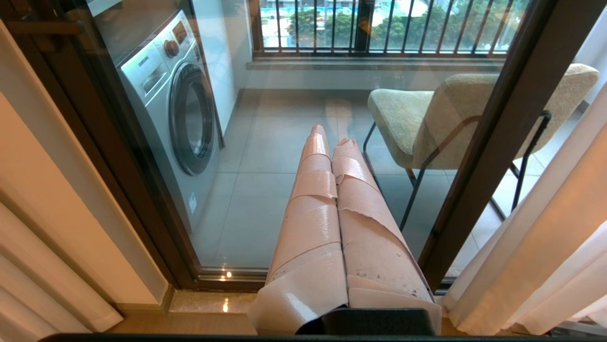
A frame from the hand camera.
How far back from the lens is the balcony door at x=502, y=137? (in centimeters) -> Somewhere near 67.2 centimeters.
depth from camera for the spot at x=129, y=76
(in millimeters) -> The spot at x=129, y=76 sits about 650 millimeters away.
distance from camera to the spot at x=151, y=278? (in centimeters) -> Estimated at 107.1 centimeters.
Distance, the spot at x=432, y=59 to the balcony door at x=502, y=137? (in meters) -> Close to 0.235 meters.
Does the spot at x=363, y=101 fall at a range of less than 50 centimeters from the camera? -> no
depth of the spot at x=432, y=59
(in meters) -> Looks like 0.659 meters.
